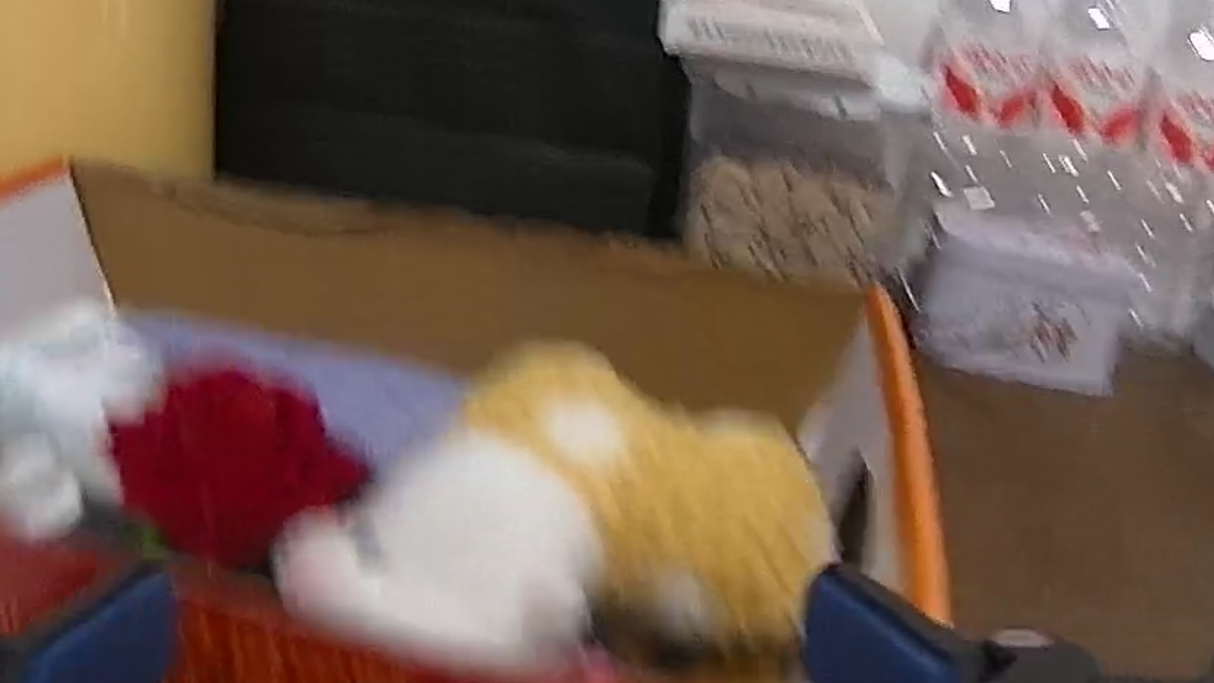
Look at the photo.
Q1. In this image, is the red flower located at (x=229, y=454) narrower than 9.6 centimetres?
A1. Yes.

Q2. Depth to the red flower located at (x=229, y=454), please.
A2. Around 236 millimetres.

